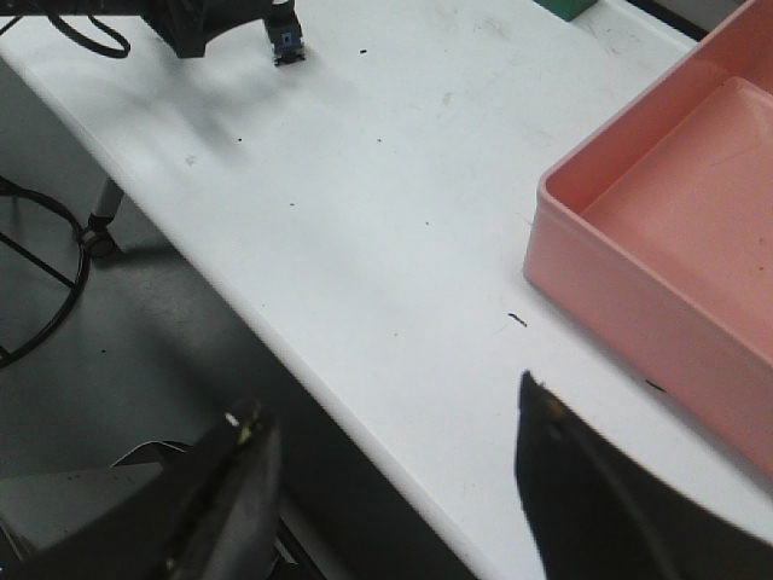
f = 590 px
- What is the Euclidean distance from the gripper fingertips to the pink bin at [650, 244], in m? Digits only.
= 0.389
